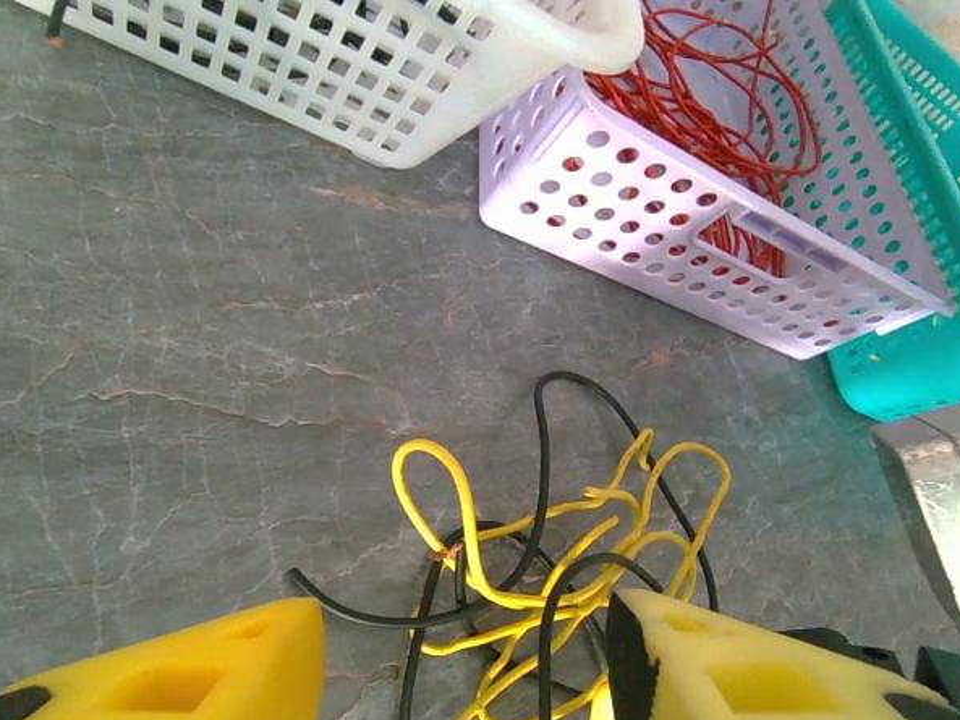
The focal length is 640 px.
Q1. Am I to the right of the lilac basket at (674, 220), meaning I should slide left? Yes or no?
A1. No.

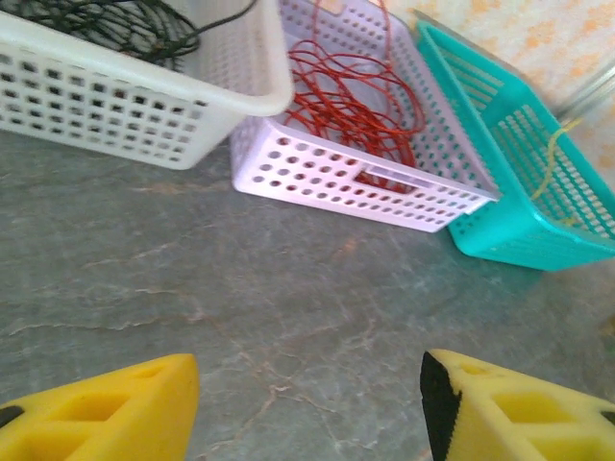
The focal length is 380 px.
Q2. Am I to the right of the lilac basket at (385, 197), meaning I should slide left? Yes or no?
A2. No.

